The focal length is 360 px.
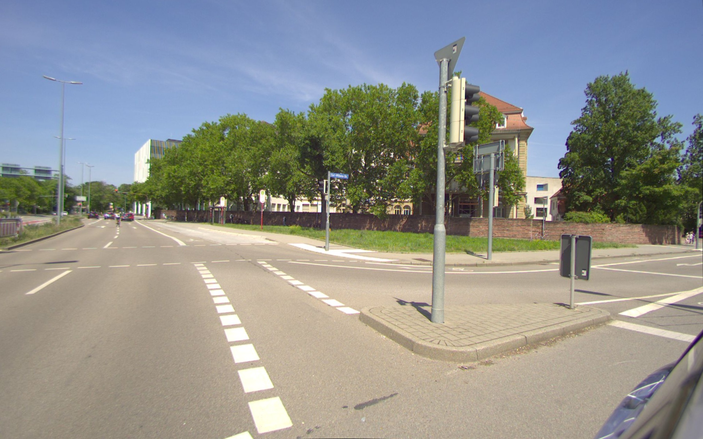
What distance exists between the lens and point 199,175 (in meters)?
61.4

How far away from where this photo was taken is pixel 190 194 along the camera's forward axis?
77347mm

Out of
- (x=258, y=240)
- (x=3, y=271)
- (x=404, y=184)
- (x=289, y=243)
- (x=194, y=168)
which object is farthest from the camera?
(x=194, y=168)

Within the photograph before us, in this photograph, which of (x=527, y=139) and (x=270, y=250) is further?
(x=527, y=139)

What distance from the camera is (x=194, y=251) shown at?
555 inches

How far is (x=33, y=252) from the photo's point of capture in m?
13.3

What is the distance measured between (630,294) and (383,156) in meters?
44.1

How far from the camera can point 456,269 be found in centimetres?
1283

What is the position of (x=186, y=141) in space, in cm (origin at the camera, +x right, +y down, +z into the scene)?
(-3137, -1395, 7093)

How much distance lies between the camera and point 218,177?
55775mm

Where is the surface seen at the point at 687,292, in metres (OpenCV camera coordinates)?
(8.39, 1.82, 8.96)

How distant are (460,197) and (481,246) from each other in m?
35.3

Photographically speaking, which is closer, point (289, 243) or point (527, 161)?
point (289, 243)

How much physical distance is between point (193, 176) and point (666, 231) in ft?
232

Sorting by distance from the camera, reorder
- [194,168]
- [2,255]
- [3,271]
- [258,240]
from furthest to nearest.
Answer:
1. [194,168]
2. [258,240]
3. [2,255]
4. [3,271]

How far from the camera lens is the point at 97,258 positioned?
12.0 meters

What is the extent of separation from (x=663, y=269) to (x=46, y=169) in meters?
66.0

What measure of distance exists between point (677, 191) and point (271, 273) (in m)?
50.1

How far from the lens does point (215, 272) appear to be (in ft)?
30.9

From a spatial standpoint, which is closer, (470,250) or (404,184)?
(470,250)

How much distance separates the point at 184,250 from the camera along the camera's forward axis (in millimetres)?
14764

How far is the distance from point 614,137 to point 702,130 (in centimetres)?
858

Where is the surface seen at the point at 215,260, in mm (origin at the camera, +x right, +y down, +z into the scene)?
(-4221, 1386, 11678)
